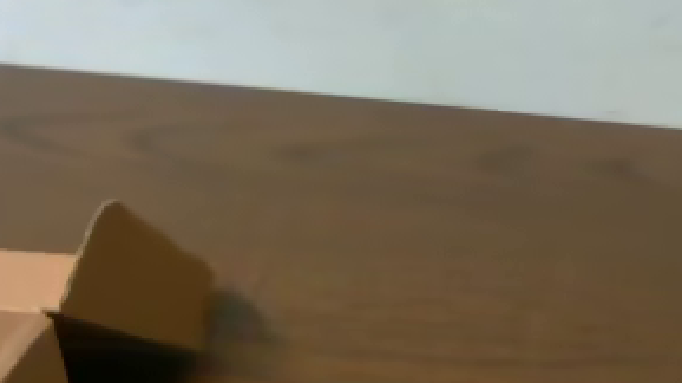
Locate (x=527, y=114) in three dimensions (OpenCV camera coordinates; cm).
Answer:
(14.9, -6.2, 60.1)

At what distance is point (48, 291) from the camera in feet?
1.24

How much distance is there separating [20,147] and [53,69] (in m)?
0.13

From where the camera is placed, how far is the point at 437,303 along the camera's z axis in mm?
394

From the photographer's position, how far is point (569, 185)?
0.50 meters

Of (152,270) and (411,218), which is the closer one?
(152,270)

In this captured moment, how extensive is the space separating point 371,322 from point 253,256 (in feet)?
0.28

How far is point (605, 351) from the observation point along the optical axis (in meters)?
0.36

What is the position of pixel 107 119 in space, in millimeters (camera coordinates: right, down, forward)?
(-158, -49, 577)

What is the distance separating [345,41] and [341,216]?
17.7 cm

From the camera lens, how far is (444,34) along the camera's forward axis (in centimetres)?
57.8

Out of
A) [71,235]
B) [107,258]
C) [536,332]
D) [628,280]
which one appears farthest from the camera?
[71,235]

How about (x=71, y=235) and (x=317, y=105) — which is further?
(x=317, y=105)

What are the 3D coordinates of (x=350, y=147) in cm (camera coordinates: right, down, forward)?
(0.9, -3.0, 54.7)

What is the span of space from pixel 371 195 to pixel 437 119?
128 mm

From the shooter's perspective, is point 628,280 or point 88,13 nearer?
point 628,280

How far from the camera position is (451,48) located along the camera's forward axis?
22.94 inches

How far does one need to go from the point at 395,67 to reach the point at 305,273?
234mm

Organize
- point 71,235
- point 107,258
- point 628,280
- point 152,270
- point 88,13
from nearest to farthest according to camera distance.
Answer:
point 107,258 → point 152,270 → point 628,280 → point 71,235 → point 88,13

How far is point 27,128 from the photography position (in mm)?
563

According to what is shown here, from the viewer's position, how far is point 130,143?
1.799ft

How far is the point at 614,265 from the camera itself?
422mm

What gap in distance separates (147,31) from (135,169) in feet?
0.49
